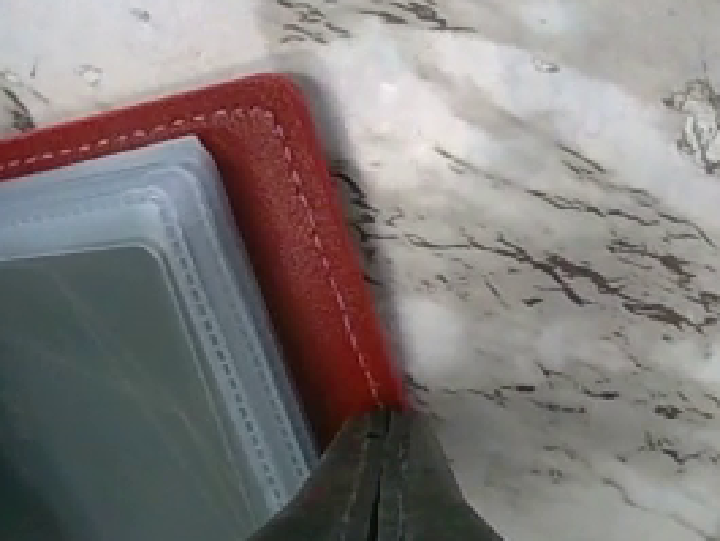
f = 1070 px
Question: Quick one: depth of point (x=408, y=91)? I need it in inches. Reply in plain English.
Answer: It's 5.3 inches away.

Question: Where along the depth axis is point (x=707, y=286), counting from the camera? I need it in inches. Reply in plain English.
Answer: Approximately 5.2 inches.

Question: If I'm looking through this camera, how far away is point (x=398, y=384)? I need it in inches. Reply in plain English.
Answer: Looks like 5.9 inches.

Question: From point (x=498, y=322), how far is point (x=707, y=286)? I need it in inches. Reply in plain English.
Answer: Around 1.1 inches.

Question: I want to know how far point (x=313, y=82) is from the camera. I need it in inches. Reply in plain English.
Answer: Around 5.4 inches.

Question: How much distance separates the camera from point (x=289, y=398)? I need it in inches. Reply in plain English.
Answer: Somewhere near 5.7 inches.

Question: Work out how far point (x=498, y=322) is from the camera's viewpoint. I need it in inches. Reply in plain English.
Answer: Around 5.6 inches.

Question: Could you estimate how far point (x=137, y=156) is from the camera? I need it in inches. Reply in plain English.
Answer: 5.4 inches.

